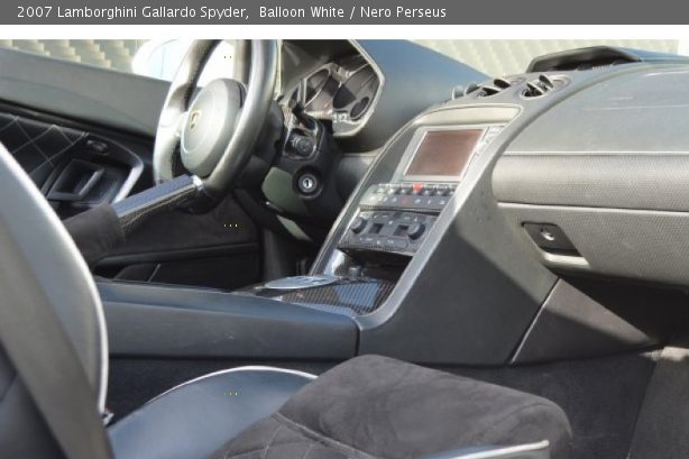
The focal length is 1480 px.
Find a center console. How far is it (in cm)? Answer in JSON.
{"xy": [387, 222], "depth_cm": 258.2}
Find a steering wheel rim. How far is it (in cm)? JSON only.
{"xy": [226, 122], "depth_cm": 251.4}
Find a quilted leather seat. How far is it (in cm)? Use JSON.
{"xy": [311, 447], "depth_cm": 182.3}
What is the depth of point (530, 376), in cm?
248.1
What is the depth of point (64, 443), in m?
1.356
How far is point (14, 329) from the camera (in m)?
1.331
